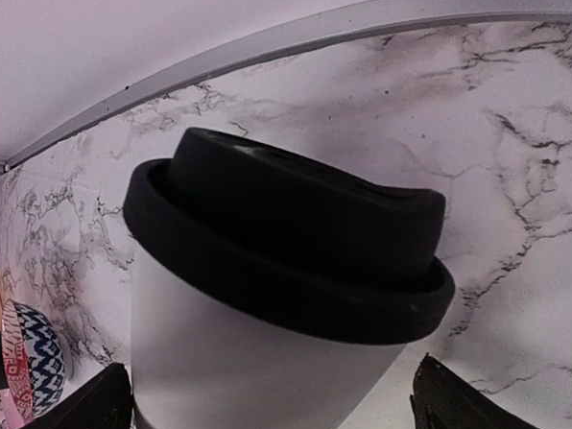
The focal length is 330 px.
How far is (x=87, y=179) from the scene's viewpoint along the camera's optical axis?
25.9 cm

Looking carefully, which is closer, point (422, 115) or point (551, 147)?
point (551, 147)

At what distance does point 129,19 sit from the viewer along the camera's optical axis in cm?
16.9

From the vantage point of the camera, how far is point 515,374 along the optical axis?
88 millimetres

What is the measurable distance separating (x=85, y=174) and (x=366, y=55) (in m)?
0.26

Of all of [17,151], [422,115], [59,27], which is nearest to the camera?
[422,115]

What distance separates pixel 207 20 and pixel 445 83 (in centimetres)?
14.3

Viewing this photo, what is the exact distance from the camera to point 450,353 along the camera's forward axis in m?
0.10

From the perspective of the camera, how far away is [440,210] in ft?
0.36

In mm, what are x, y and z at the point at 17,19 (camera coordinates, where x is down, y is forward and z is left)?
(-136, 146, 182)

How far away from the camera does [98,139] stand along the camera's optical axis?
0.26m

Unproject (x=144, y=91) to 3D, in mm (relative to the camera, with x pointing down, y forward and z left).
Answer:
(-96, 229, 109)

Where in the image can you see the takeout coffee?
(259, 316)

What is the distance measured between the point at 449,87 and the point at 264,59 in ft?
0.32

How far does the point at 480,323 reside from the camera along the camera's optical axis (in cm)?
9.8

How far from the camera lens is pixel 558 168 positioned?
0.09 meters

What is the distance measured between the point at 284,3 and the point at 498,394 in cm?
20.5

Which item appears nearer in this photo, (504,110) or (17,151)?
(504,110)
